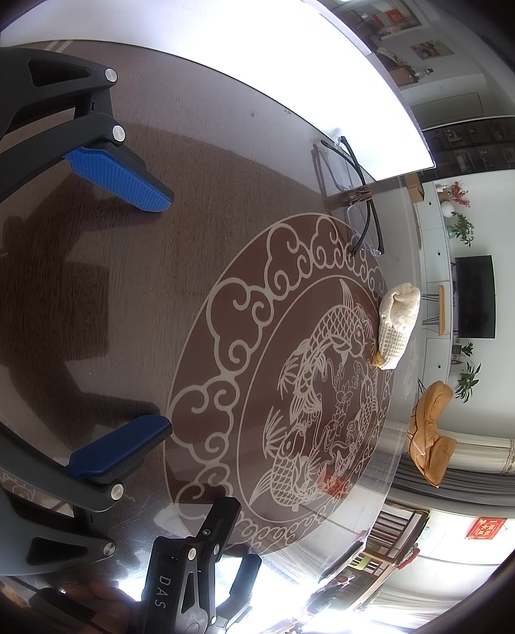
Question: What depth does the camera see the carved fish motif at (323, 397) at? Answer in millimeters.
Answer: 193 millimetres

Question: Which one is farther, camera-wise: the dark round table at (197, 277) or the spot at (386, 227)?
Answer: The spot at (386, 227)

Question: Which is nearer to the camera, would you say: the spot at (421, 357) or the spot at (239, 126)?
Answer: The spot at (239, 126)

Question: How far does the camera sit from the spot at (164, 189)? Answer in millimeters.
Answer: 95 millimetres

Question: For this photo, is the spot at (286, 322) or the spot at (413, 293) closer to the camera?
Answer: The spot at (286, 322)

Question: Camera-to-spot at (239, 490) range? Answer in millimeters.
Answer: 141 millimetres

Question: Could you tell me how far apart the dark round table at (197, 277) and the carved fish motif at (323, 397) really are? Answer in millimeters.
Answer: 148 millimetres

